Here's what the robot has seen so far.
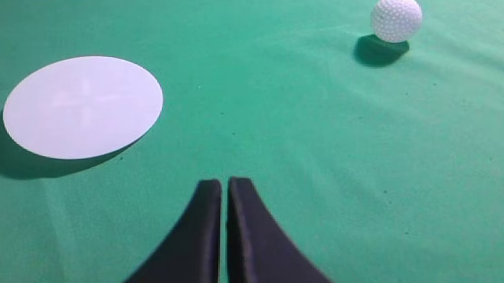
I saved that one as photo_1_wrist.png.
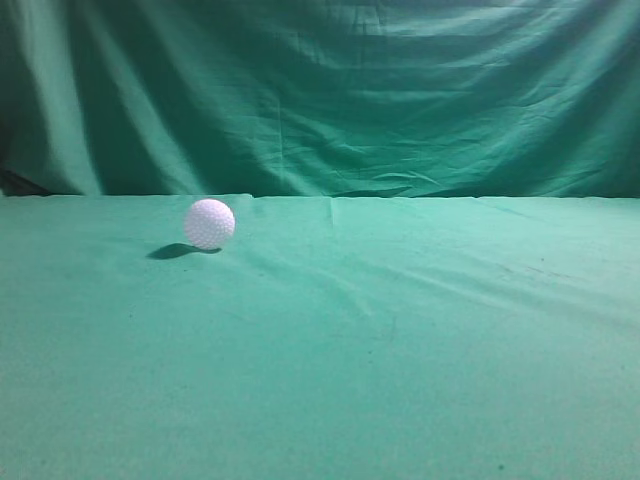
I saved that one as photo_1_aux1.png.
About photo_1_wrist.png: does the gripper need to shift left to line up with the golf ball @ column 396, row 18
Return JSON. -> {"estimate": false}
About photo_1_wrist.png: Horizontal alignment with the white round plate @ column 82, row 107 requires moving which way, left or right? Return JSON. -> {"estimate": "left"}
